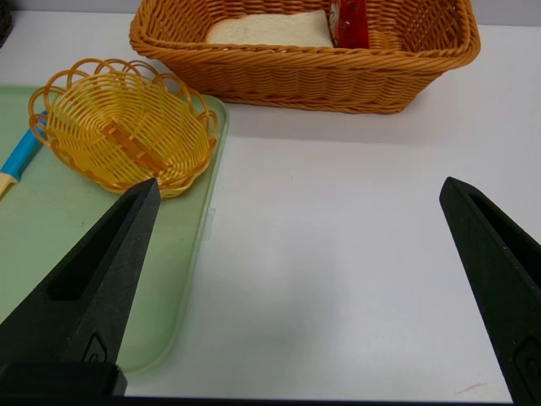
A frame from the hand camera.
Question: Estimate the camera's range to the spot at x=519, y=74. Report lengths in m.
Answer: 0.404m

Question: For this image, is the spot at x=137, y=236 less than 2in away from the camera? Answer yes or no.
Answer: no

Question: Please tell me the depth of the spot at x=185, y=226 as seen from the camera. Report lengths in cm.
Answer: 30.4cm

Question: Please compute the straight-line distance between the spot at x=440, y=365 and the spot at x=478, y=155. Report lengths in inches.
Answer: 7.8in

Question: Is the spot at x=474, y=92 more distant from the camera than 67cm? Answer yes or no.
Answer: no

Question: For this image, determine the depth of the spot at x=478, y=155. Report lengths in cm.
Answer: 34.2cm

